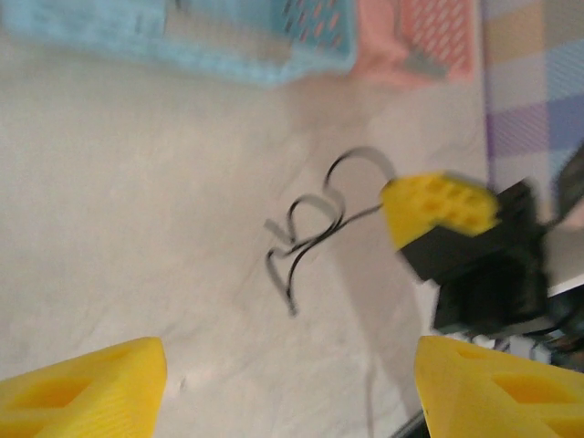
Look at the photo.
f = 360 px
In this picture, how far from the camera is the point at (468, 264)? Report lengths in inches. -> 8.4 inches.
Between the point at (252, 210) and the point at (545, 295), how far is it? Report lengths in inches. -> 8.0 inches.
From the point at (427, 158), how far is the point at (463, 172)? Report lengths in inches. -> 4.5 inches.
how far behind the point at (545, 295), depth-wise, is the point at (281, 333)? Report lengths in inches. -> 5.0 inches.
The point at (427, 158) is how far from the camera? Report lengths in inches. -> 19.3 inches.
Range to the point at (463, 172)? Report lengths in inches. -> 22.2 inches.
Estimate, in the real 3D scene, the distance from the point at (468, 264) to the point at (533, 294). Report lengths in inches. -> 1.4 inches.
